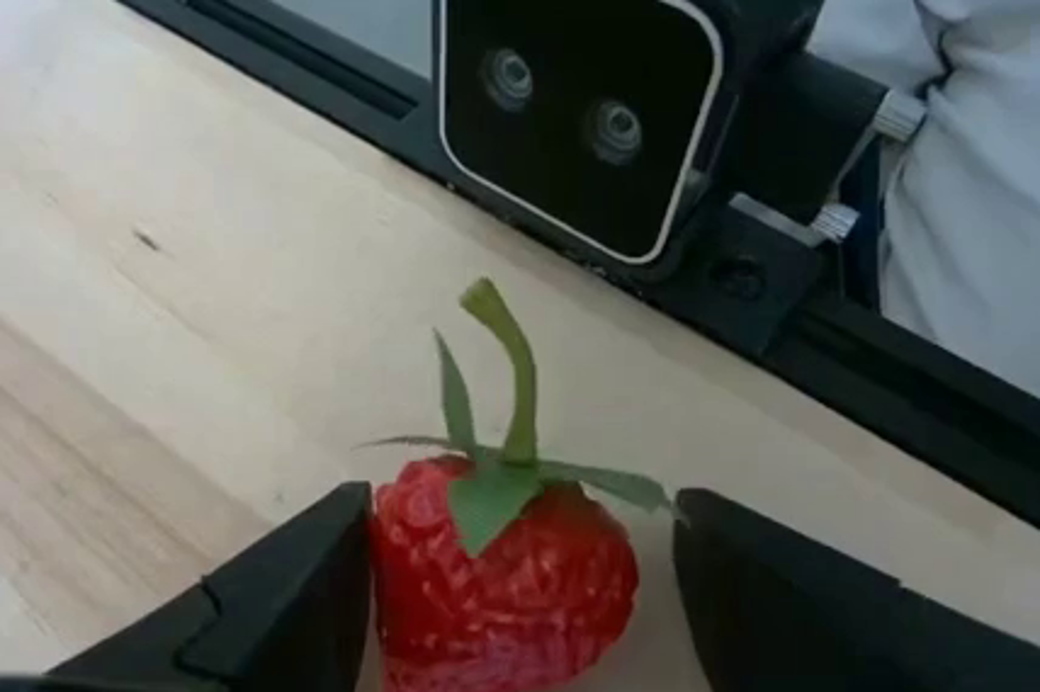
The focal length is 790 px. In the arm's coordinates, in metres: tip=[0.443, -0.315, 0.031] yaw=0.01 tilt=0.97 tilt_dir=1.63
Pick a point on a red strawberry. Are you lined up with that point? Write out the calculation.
Red strawberry: at (496, 581)
Where the gripper would land if lowered straight down: (526, 517)
Offset right in the picture ≈ -0.004 m
Offset up in the picture ≈ -0.016 m
Picture right, in the arm's axes = (cos(yaw), sin(yaw)) = (cos(0.01), sin(0.01)) = (1.000, 0.010)
Picture up, in the arm's axes = (-sin(yaw), cos(yaw)) = (-0.010, 1.000)
Move = offset right × picture right + offset up × picture up = -0.004 × (1.000, 0.010) + (-0.016) × (-0.010, 1.000) = (-0.004, -0.016) m
Target = tip + move = (0.443, -0.315) + (-0.004, -0.016) = (0.439, -0.331) m
Distance to move = √((-0.004)² + (-0.016)²) = 0.016 m
Lined up (within 0.02 m)? 0.016 < 0.02, so yes
